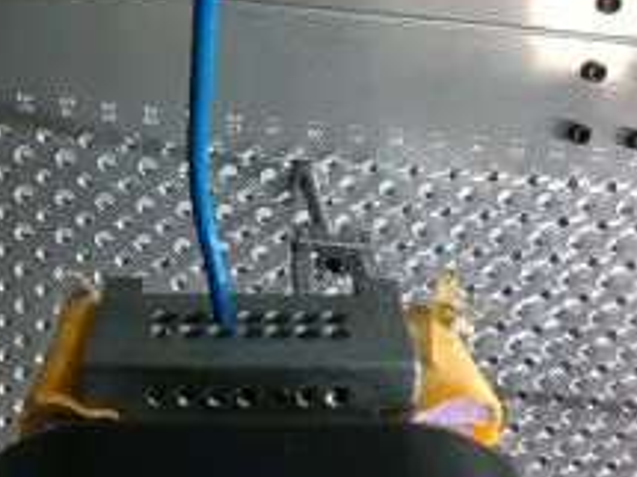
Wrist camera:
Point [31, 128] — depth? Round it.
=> Around 42 centimeters
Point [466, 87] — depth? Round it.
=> Around 44 centimeters
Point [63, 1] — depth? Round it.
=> Around 40 centimeters
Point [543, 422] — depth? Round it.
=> Around 50 centimeters
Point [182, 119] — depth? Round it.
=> Around 43 centimeters
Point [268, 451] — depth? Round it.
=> Around 8 centimeters
